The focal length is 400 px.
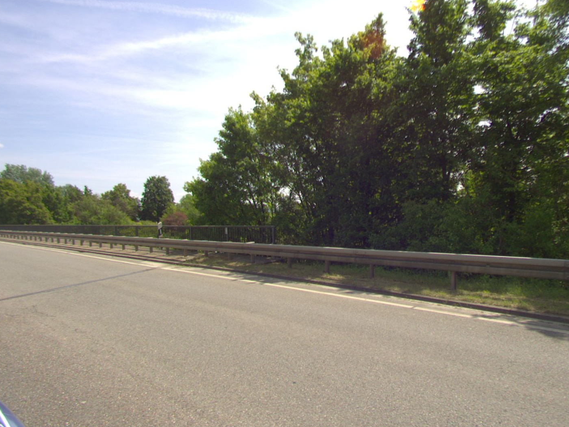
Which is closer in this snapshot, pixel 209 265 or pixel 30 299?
pixel 30 299

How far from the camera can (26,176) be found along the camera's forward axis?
235ft

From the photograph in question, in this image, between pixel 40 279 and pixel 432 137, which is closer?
pixel 432 137

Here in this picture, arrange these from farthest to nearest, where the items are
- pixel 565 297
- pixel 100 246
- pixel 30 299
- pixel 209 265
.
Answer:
pixel 100 246 → pixel 209 265 → pixel 30 299 → pixel 565 297

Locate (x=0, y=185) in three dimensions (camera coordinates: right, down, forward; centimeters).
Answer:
(-4511, -431, 6871)

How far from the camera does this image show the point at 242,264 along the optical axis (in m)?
13.8

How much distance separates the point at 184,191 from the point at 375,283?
12534 mm

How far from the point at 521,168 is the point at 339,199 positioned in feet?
19.2

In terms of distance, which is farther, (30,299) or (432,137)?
(432,137)

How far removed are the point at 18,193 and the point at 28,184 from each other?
13.2 m

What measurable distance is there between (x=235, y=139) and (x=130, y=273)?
728cm

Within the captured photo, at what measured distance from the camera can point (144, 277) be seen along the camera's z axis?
1242 cm

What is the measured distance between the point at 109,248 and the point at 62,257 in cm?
452

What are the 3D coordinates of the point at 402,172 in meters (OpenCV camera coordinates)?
(3.56, -1.19, 11.89)

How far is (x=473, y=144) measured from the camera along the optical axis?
34.7 feet

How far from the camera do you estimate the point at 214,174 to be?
18429 millimetres

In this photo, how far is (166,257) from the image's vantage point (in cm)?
1775

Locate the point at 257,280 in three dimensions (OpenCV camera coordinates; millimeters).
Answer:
(-668, 1680, 10481)

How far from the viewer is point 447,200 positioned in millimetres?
11440

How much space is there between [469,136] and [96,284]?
10.6 m

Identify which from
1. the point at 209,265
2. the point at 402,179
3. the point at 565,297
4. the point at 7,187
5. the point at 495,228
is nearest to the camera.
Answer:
the point at 565,297

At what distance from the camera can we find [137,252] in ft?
54.2

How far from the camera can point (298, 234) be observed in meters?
16.8
